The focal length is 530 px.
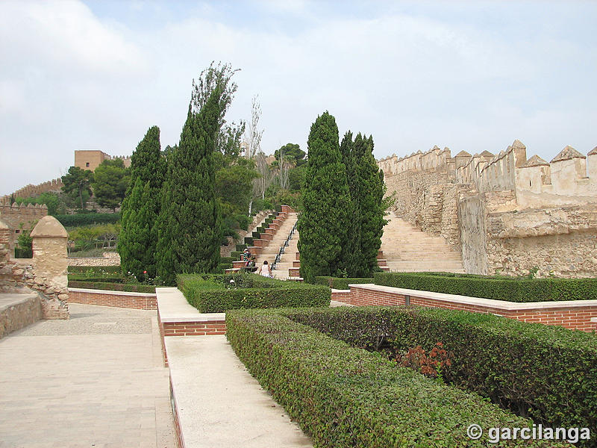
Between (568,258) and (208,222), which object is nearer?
(568,258)

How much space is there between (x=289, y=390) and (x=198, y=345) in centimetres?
310

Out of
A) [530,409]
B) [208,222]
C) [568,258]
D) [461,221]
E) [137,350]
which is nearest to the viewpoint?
[530,409]

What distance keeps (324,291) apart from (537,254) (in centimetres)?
713

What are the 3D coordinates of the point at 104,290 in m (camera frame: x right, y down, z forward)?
(-6.44, 2.19, 17.64)

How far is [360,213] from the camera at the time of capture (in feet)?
55.8

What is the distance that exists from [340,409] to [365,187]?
14.9 m

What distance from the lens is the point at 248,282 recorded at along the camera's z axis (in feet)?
34.6

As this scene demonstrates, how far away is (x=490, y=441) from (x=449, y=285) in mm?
9193

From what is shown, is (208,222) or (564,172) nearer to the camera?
(564,172)

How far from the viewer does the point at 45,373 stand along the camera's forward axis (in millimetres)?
7230

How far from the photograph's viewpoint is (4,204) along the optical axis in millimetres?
47844

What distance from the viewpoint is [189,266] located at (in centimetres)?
1659

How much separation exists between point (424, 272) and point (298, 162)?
178ft

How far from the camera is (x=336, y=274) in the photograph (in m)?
15.8

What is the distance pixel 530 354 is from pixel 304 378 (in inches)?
86.2

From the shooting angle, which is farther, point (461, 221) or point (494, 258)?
point (461, 221)

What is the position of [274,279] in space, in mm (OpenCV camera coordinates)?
(-495, 1135, 10875)

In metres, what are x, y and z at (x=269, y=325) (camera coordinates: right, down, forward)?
(-0.29, 1.01, 5.34)

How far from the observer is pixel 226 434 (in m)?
3.30

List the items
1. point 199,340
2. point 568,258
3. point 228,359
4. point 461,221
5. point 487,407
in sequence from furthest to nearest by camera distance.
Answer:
point 461,221
point 568,258
point 199,340
point 228,359
point 487,407

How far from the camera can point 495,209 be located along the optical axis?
14828mm

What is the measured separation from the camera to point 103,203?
56594mm
